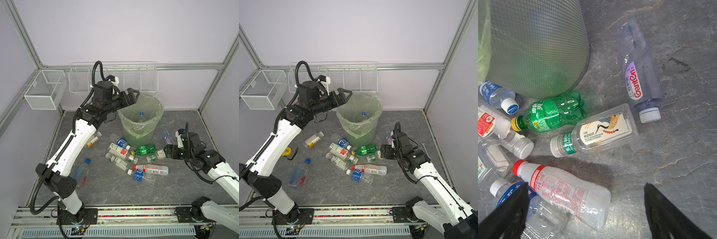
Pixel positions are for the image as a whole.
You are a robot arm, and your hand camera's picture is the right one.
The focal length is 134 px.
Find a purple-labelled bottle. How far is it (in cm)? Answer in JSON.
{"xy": [636, 72], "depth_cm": 23.0}
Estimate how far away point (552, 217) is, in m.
0.233
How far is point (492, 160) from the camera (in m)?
0.277
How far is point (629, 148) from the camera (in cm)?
25.9
